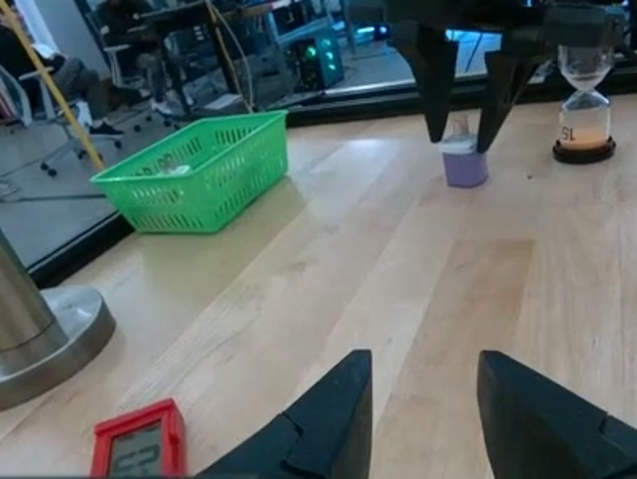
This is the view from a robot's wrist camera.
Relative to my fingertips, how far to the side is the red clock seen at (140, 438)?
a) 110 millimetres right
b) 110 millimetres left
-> b
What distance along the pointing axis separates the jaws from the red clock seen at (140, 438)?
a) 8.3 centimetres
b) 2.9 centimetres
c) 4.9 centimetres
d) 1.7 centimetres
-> a
